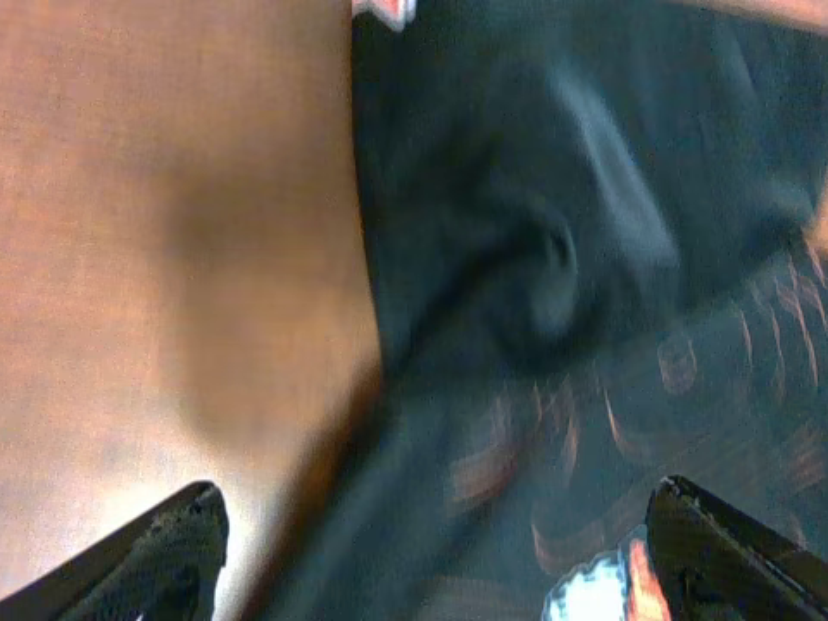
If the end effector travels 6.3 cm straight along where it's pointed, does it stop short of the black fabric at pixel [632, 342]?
Yes
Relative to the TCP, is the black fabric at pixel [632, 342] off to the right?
Yes
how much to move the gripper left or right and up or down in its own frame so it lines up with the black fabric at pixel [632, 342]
7.1 cm right / 2.8 cm down
